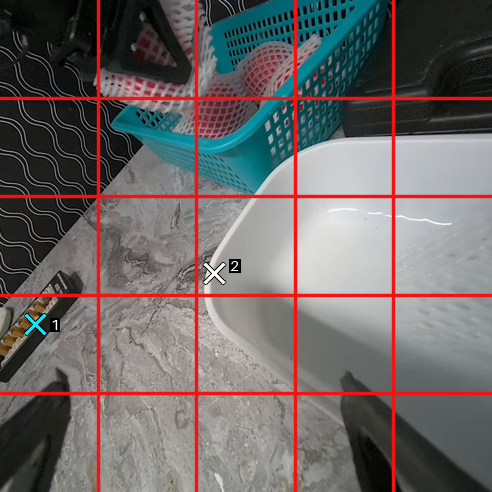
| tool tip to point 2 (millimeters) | 109 |
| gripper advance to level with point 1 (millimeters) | 230 |
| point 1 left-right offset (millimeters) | 242 left |
